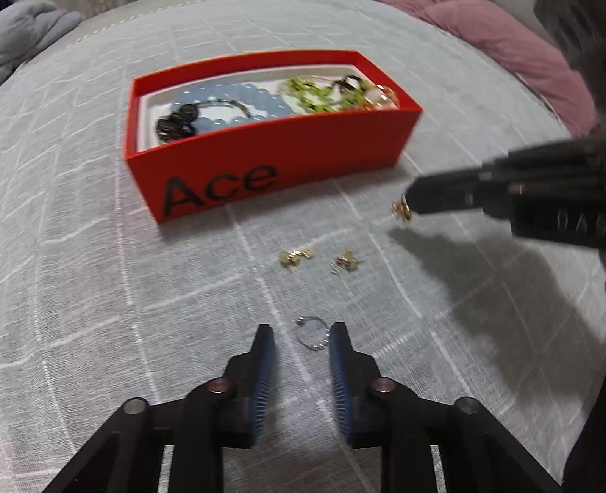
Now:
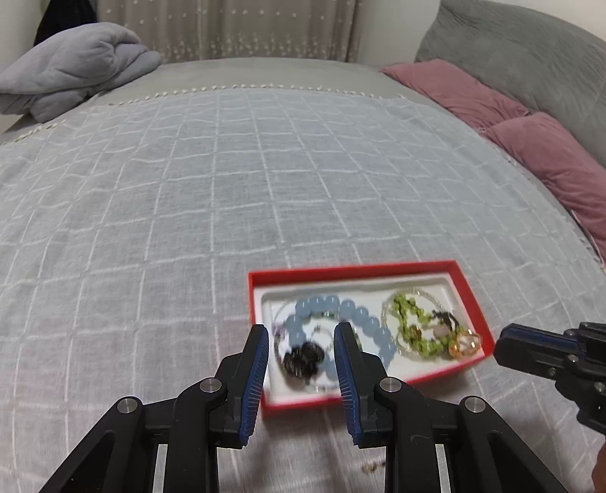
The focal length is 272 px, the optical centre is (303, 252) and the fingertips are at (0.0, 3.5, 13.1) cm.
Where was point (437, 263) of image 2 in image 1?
[336, 53]
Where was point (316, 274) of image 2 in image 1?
[203, 71]
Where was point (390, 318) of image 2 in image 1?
[287, 97]
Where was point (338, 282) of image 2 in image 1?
[227, 77]
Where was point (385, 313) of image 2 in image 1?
[282, 92]
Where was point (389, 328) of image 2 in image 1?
[287, 103]
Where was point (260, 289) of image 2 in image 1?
[145, 95]
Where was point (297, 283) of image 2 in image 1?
[185, 81]
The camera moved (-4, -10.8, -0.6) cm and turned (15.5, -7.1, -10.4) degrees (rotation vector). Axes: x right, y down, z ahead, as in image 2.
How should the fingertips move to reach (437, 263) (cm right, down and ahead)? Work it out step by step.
Same point in image 1: (336, 53)
Lens distortion: too large to triangulate
Depth by eye ≈ 21.2 cm
Right of the camera ≈ 11.4 cm
Down from the camera ≈ 1.0 cm
From the fingertips = (right, down, depth) − fingertips = (11.4, 1.0, 21.2) − (0.0, 3.5, 13.1) = (11.4, -2.5, 8.1) cm
Between the fingers? no
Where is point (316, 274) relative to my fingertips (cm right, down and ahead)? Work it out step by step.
Same point in image 1: (203, 71)
Lens distortion: too large to triangulate
Depth by eye ≈ 19.6 cm
Right of the camera = (x − centre x) × depth ÷ focal length = (316 − 303) × 19.6 ÷ 272 = 0.9 cm
Down from the camera = (y − centre y) × depth ÷ focal length = (274 − 252) × 19.6 ÷ 272 = 1.6 cm
From the fingertips = (right, down, depth) − fingertips = (0.9, 1.6, 19.6) − (0.0, 3.5, 13.1) = (0.9, -1.9, 6.5) cm
Between the fingers? no
